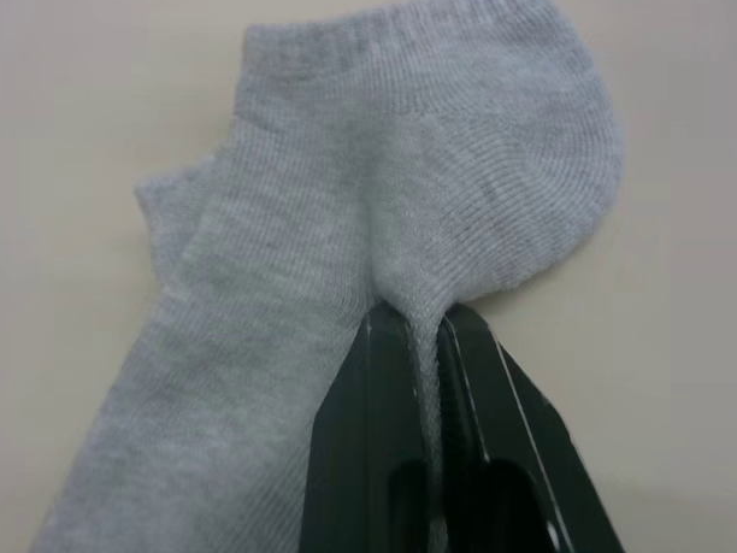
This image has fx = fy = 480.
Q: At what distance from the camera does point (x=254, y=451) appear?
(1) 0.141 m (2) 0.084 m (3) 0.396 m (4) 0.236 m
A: (2) 0.084 m
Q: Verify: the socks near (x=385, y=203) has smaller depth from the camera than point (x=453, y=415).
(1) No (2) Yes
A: (1) No
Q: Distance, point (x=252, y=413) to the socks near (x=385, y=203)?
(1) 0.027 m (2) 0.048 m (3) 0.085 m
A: (2) 0.048 m
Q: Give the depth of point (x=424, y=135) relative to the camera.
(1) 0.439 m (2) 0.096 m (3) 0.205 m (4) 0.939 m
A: (2) 0.096 m
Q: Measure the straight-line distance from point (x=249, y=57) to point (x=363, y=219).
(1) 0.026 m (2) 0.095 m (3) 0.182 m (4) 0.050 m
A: (4) 0.050 m
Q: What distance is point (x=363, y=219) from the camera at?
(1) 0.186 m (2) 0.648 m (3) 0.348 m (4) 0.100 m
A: (4) 0.100 m
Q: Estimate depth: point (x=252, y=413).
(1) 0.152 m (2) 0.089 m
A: (2) 0.089 m
